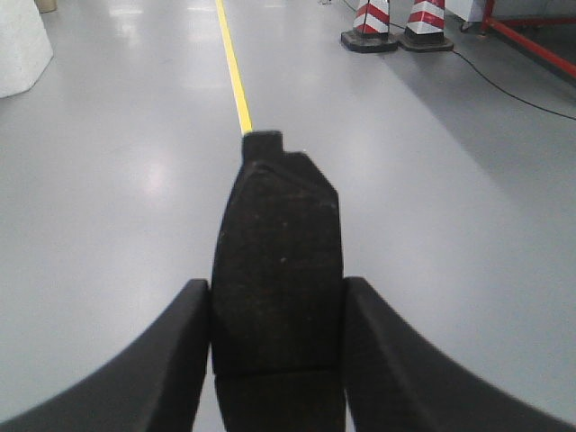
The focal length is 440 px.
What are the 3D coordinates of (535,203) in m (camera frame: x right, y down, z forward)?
(1.019, 0.030, 1.750)

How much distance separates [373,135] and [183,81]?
1210mm

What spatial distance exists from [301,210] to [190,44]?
3.29m

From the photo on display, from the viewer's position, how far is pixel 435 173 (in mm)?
1911

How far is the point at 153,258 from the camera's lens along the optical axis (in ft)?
4.88

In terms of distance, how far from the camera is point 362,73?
9.128ft

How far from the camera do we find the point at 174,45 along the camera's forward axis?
10.349 feet

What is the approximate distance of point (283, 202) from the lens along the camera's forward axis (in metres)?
0.13

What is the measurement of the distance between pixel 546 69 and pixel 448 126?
1146 mm

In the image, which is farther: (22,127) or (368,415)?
(22,127)

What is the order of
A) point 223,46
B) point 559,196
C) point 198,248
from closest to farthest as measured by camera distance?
point 198,248
point 559,196
point 223,46

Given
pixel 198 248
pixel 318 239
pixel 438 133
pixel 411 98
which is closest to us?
pixel 318 239

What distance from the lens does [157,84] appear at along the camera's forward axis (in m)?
2.62

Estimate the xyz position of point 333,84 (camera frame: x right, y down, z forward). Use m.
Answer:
(0.338, -0.673, 2.648)

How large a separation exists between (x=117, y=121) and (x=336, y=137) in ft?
3.62

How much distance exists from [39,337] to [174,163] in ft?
2.99

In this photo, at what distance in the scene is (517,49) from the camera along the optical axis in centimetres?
313.3

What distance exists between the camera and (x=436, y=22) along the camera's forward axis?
3123 millimetres

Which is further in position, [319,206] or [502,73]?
[502,73]

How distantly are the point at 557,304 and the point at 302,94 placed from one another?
1.66 metres

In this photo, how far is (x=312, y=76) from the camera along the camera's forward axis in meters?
2.75

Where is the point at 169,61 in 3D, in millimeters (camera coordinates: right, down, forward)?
(-701, -881, 2898)

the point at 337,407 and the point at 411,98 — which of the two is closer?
the point at 337,407
